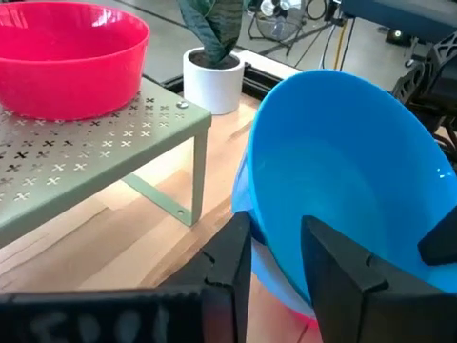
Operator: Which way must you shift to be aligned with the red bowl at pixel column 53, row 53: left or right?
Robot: left
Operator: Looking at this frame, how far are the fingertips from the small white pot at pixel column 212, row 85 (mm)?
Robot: 402 millimetres
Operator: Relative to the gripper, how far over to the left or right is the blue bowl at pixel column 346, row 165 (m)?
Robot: right: 0.048 metres
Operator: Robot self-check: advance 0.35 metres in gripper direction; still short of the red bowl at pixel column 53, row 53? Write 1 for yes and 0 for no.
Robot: 0
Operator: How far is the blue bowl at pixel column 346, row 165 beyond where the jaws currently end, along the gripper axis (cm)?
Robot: 8.7 centimetres
